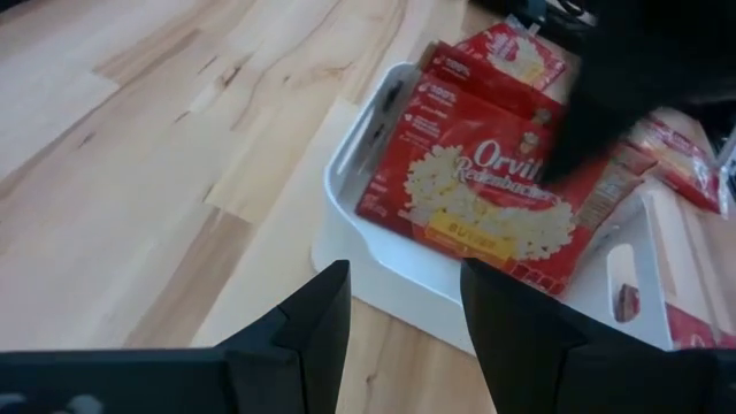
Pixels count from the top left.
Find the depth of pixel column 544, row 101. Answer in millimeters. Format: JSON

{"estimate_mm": 226}

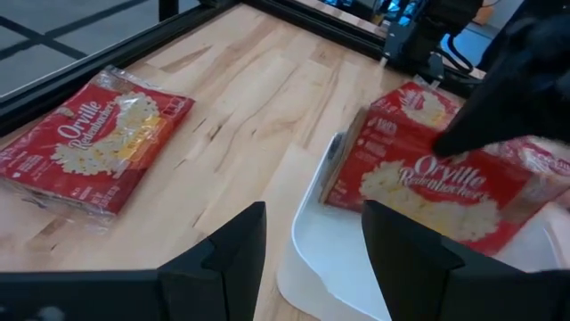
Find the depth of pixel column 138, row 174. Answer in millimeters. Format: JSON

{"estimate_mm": 279}

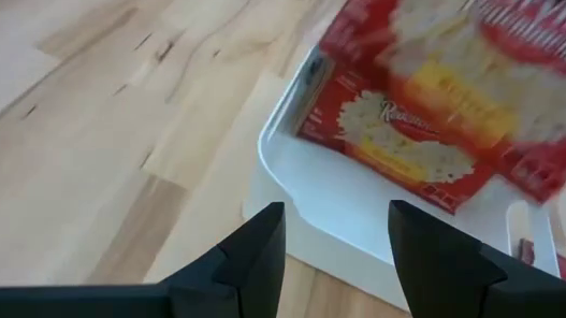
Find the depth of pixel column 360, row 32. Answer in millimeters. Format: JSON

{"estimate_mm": 225}

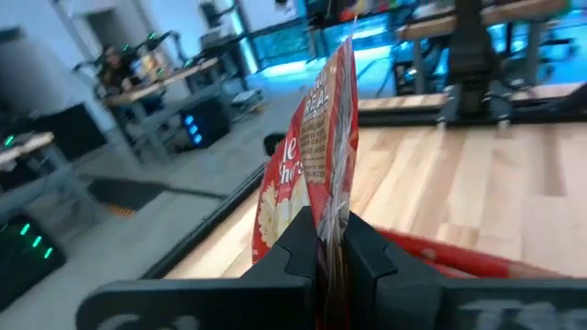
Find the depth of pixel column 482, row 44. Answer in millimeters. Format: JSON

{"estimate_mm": 508}

